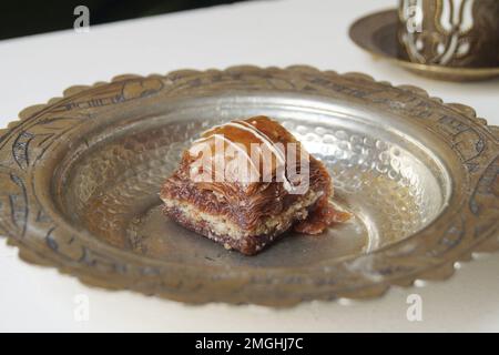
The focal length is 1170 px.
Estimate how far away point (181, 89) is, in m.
0.425
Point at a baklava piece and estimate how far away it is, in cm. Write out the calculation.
Pixel: (248, 185)
Edge pixels: (164, 183), (331, 188)
Span in pixels = √((331 - 164)² + (188 - 183)²) = 167 px
Actual span ≈ 5.3 cm
Depth = focal length · actual span / span in pixels = 1170 · 5.3 / 167 = 37.1 cm
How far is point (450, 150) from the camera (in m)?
0.381
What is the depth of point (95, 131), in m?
0.400
